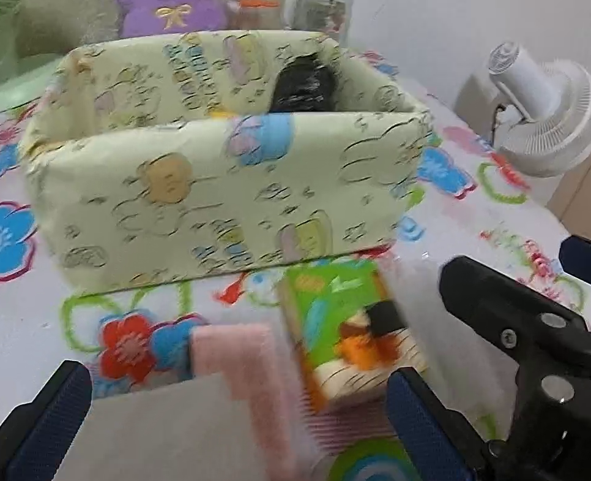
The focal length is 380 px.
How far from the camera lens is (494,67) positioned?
600 millimetres

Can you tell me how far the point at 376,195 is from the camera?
19.8 centimetres

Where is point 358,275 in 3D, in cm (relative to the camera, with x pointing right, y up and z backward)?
(3.3, -1.8, -19.3)

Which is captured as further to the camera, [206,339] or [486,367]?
[486,367]

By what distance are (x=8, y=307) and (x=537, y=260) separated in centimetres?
37.9

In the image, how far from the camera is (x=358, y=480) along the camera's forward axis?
141mm

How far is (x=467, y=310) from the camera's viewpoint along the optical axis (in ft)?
0.343

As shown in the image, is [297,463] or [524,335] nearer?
[524,335]

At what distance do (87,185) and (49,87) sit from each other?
0.286 feet

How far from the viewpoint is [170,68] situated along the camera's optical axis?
0.243 meters

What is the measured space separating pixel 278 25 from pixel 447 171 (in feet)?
1.142

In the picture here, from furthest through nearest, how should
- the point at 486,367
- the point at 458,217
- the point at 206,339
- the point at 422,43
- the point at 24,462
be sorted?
1. the point at 422,43
2. the point at 458,217
3. the point at 486,367
4. the point at 206,339
5. the point at 24,462

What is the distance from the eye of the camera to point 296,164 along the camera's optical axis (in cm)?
16.1

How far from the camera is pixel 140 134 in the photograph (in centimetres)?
12.7

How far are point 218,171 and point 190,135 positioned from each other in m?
0.020

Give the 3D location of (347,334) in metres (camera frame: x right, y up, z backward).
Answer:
(0.024, -0.043, -0.168)

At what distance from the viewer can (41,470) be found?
0.061 meters

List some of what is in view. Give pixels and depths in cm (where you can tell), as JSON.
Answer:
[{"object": "pink sponge", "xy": [256, 402]}, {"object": "pale green fabric box", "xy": [219, 193], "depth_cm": 15.7}, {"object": "green tissue pack", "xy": [348, 334], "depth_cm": 16.8}, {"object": "black bag", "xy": [302, 86], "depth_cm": 23.0}, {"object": "white folded cloth", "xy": [164, 469], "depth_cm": 10.8}]
